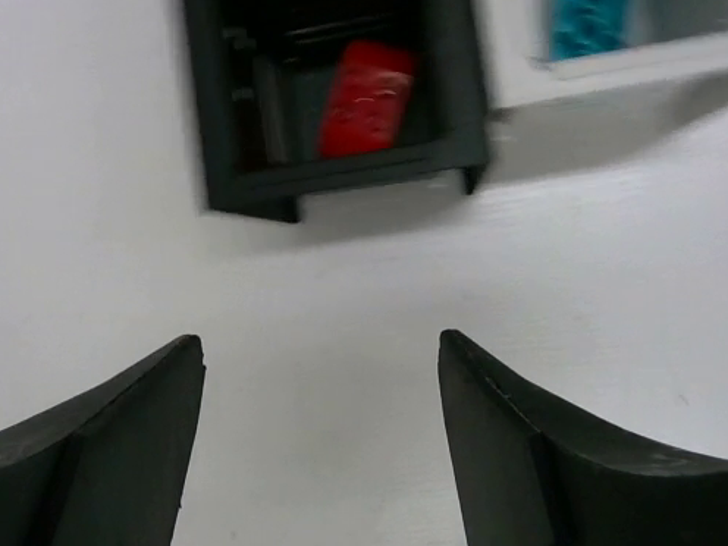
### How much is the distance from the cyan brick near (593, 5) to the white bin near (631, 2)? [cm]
2.9

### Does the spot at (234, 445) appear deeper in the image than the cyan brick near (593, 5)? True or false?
True.

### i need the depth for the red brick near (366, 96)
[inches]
10.5

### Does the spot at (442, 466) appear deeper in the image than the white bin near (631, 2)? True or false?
True.

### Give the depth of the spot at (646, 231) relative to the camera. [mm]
313

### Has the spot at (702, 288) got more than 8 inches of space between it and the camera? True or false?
True.

